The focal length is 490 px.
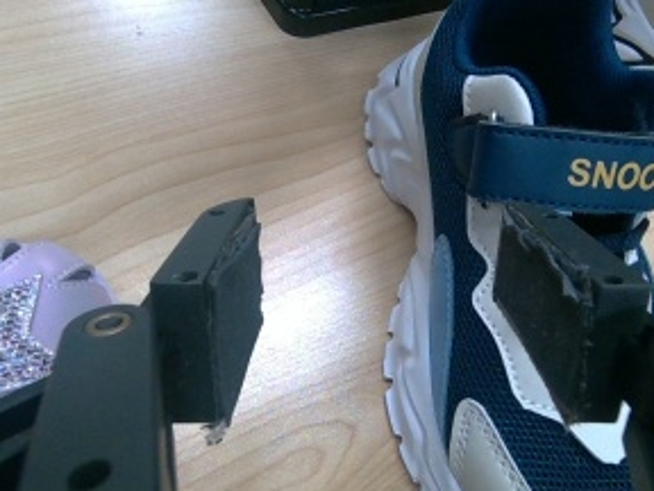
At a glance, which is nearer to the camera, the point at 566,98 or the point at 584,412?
the point at 584,412

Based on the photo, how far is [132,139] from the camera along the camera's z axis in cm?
21.4

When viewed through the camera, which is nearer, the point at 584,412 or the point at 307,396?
the point at 584,412

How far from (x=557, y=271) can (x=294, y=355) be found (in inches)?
4.52

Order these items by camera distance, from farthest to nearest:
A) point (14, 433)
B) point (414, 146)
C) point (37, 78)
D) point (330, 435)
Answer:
point (37, 78) > point (414, 146) > point (330, 435) > point (14, 433)

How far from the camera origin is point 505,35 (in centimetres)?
17.9

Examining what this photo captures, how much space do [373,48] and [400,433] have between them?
201 millimetres

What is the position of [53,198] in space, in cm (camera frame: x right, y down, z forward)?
(-10.6, -1.8, 19.4)

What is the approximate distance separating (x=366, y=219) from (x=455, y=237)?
68mm

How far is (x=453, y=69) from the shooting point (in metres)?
0.159

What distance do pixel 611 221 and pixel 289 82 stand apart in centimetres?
16.6

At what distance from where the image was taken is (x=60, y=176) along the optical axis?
0.655 feet

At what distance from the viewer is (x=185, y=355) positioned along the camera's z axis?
7.9 centimetres

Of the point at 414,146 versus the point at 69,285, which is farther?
the point at 414,146

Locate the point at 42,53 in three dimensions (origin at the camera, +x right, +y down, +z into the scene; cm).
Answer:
(-12.9, -8.7, 22.9)

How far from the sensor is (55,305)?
0.443ft

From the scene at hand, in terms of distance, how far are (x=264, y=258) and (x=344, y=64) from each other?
0.403 feet

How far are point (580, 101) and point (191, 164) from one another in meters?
0.156

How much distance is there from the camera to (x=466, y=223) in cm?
14.9

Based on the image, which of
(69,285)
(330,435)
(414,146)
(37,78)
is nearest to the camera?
(69,285)

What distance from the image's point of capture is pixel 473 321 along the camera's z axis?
0.468 ft

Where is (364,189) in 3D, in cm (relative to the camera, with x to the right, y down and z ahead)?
(1.7, -2.5, 22.2)

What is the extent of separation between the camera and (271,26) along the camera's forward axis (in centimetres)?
26.5
